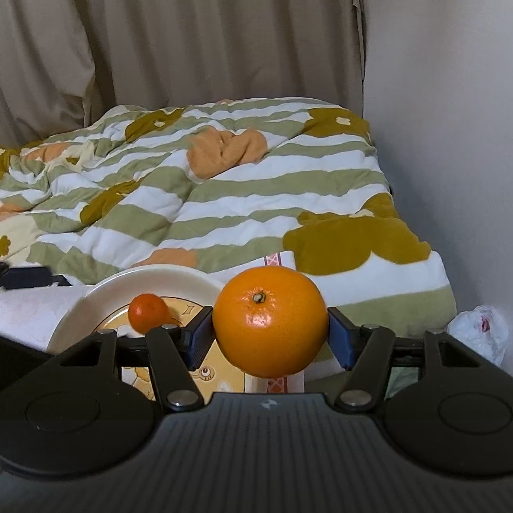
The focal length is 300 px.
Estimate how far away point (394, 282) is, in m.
0.37
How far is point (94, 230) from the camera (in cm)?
55.5
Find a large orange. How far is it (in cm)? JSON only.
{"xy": [269, 317], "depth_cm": 11.3}
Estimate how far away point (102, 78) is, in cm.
100.7
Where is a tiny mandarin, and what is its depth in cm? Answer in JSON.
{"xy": [148, 312], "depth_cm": 22.6}
